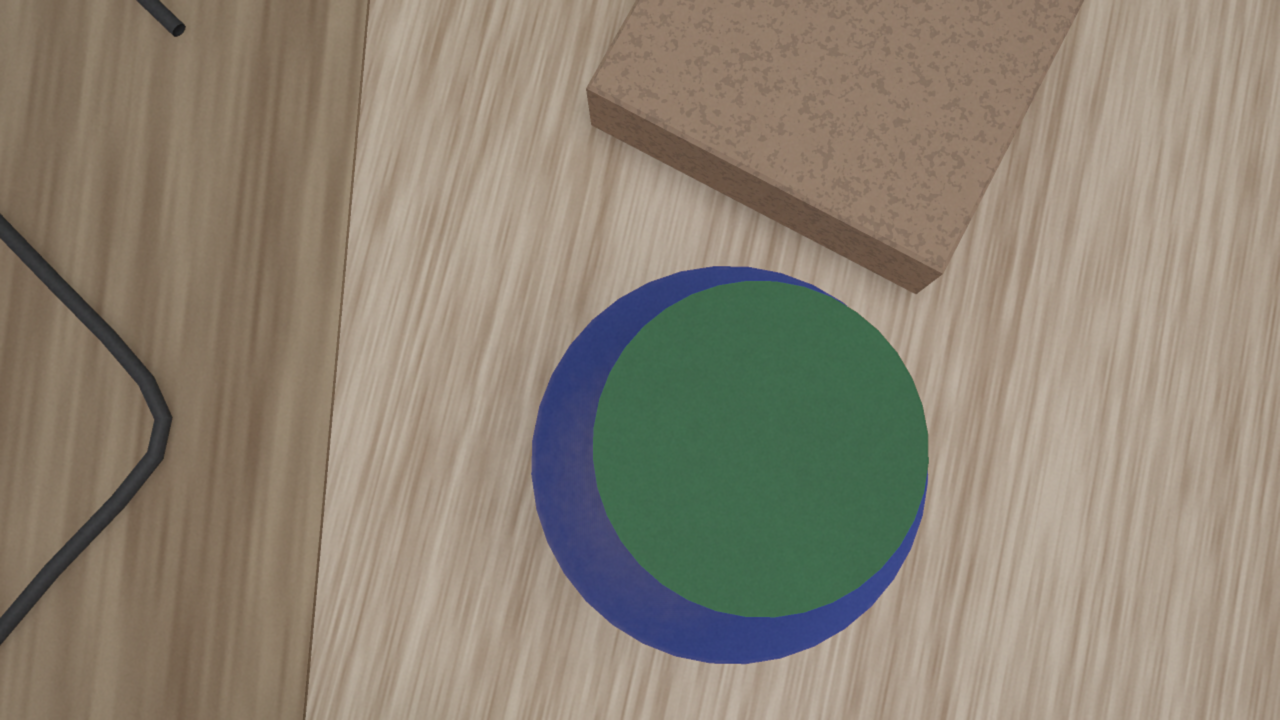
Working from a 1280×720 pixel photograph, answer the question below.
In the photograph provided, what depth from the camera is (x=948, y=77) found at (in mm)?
205

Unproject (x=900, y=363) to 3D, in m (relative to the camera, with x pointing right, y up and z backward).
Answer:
(0.023, 0.000, -0.100)

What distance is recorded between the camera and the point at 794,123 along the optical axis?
0.204 m

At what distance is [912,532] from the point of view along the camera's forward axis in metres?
0.132

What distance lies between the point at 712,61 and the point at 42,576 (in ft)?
0.524

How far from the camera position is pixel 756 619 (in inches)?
4.69

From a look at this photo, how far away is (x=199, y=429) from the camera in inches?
8.58

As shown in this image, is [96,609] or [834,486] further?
[96,609]

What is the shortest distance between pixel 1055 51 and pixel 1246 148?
5.2 cm

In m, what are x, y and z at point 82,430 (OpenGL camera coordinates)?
(-0.110, -0.014, -0.218)

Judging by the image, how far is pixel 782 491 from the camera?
0.098 meters

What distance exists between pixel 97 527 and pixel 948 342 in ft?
0.556

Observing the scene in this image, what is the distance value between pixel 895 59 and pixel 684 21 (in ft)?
0.131

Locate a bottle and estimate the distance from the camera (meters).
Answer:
(730, 464), 0.099 meters

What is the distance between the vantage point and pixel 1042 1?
207mm

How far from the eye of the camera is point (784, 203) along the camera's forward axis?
0.210 m

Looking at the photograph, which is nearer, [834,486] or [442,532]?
[834,486]

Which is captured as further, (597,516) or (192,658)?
(192,658)
